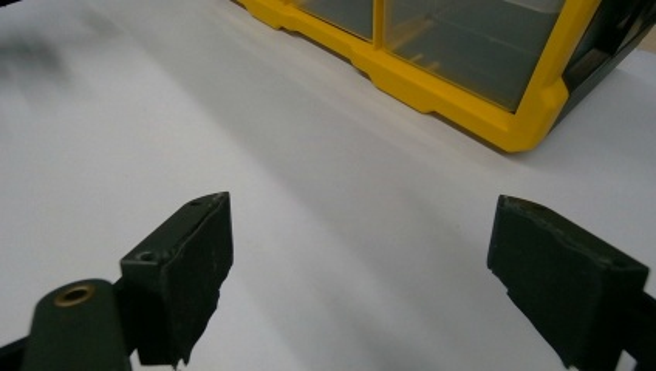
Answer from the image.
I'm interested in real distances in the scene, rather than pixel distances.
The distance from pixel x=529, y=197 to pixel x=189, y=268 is 19.7 cm.
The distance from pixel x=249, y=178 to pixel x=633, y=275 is 20.3 cm.
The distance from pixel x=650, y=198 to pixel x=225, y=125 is 28.2 cm.
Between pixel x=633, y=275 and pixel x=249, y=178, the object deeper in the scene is pixel x=249, y=178.
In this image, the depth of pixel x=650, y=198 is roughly 19.1 cm.
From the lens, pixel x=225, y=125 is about 26.7 cm away.
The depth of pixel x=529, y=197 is 20.0 cm.
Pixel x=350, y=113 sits 26.0 cm from the camera.
